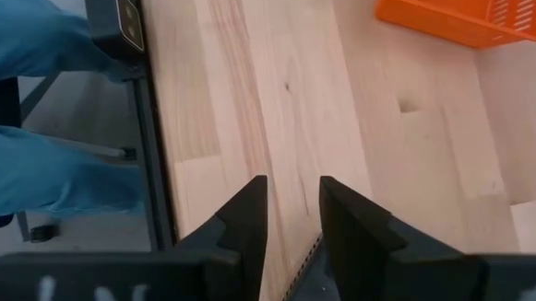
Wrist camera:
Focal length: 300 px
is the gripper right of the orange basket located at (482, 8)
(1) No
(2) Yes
(1) No
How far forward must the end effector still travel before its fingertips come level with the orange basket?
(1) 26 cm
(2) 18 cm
(1) 26 cm
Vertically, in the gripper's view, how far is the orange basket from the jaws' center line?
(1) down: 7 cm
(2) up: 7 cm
(2) up: 7 cm
